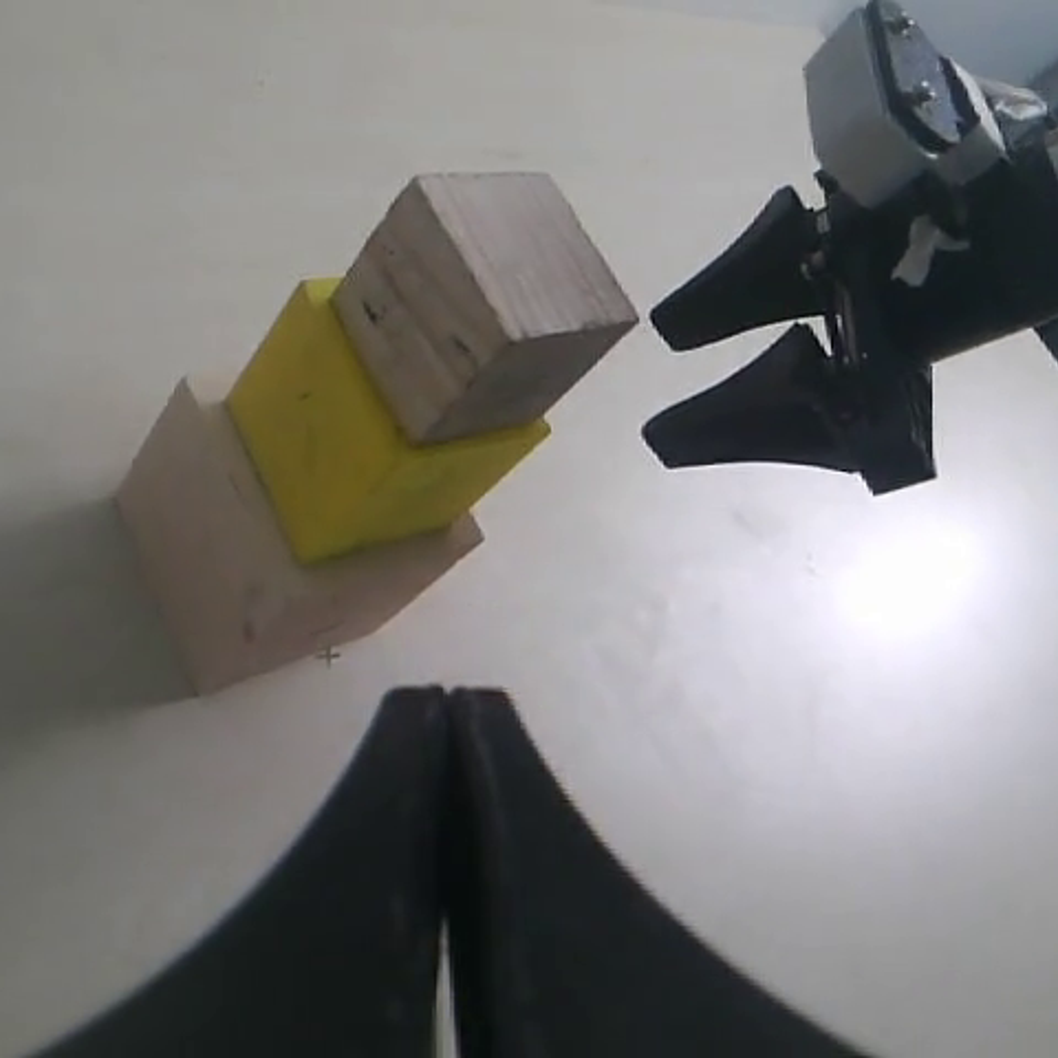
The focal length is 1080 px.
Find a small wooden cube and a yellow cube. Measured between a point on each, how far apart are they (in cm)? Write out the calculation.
Small wooden cube: at (481, 303), depth ≈ 25.4 cm
Yellow cube: at (349, 486), depth ≈ 29.4 cm
Gap in the image plane ≈ 5.5 cm
Depth gap = 29.4 − 25.4 = 4.0 cm
Distance = √(gap in the image plane² + depth gap²) = √(5.5² + 4.0²) = 6.8 cm
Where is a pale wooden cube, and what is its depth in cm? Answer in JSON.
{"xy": [245, 611], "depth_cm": 33.1}
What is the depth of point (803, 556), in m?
0.58
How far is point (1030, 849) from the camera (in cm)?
55.6
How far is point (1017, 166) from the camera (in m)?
0.30
